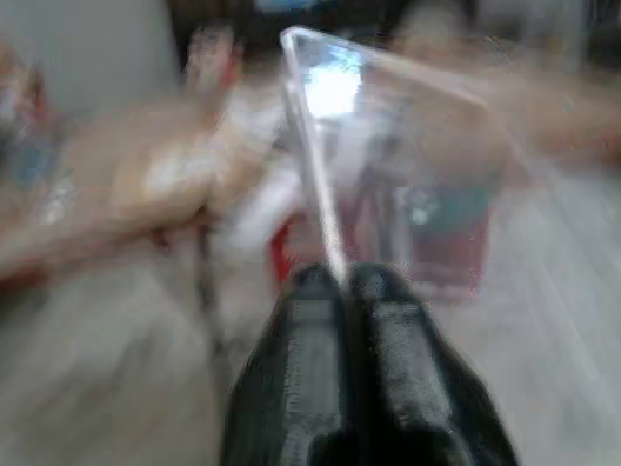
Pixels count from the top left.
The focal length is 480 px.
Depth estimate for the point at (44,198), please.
Roughly 0.573m.
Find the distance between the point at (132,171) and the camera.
0.572m or so.
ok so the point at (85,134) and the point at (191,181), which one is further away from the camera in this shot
It's the point at (85,134).
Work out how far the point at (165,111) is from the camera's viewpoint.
0.881m or so.
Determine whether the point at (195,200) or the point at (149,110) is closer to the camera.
The point at (195,200), I think.
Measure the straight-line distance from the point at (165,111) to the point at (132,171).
0.348m or so.
